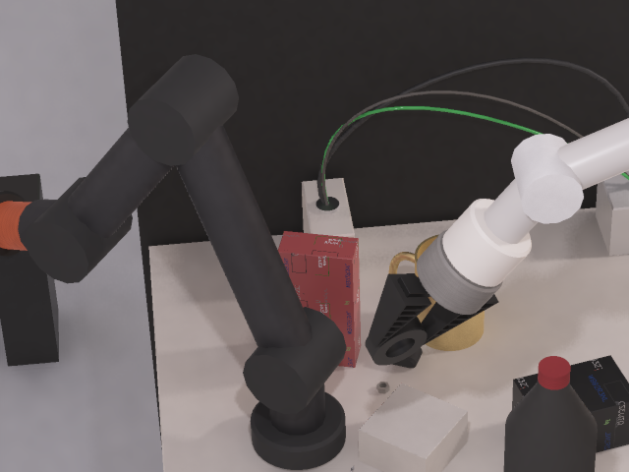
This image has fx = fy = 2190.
- farther from lens, the spot at (608, 168) or the spot at (327, 183): the spot at (327, 183)
- farther from lens, the spot at (6, 420) or the spot at (370, 426): the spot at (6, 420)
- the spot at (351, 325) camera range: 2.48 metres
- 3D dist the spot at (6, 420) to the spot at (327, 183): 1.32 metres
